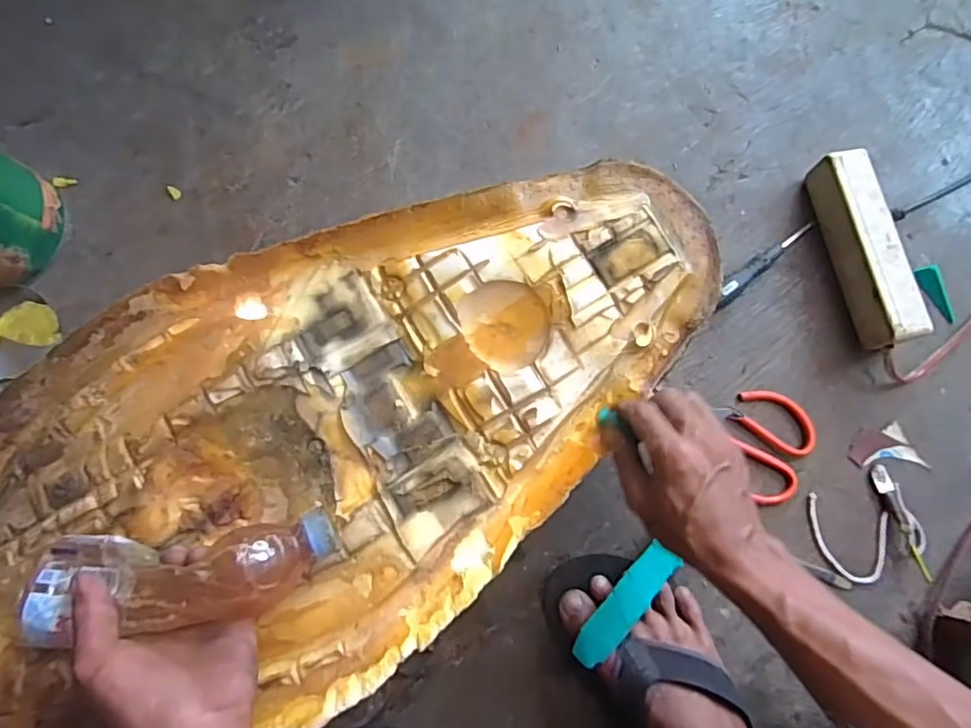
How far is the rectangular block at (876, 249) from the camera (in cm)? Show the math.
Edge pixels: (829, 153), (899, 344)
Actual size ≈ 20.9 cm
Size in pixels = sqrt((899 - 829)^2 + (344 - 153)^2) = 203 px
Focal length ≈ 590 px
Depth = focal length * actual size / size in pixels = 590 * 20.9 / 203 = 60.7 cm
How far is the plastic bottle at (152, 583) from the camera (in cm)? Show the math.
Edge pixels: (22, 600), (337, 549)
Actual size ≈ 21.9 cm
Size in pixels = sqrt((337 - 22)^2 + (600 - 549)^2) = 319 px
Depth = focal length * actual size / size in pixels = 590 * 21.9 / 319 = 40.5 cm
